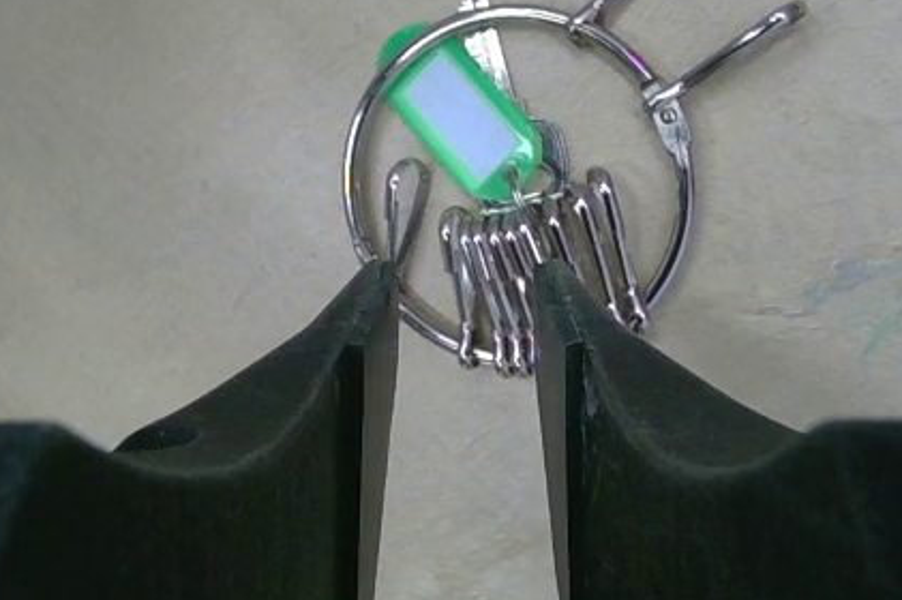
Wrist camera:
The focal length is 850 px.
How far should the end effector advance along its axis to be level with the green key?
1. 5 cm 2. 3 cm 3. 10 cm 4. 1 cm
1
